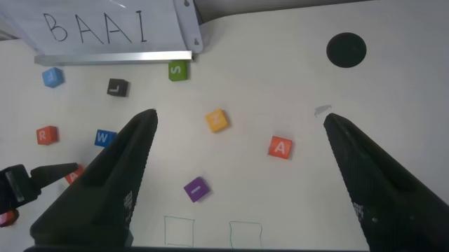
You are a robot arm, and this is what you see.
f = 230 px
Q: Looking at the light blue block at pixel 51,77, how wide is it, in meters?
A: 0.04 meters
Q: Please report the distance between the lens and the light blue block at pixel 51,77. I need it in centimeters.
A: 44 centimeters
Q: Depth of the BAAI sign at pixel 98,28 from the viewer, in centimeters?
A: 38 centimeters
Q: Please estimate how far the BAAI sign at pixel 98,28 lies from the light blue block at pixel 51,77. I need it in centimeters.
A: 15 centimeters
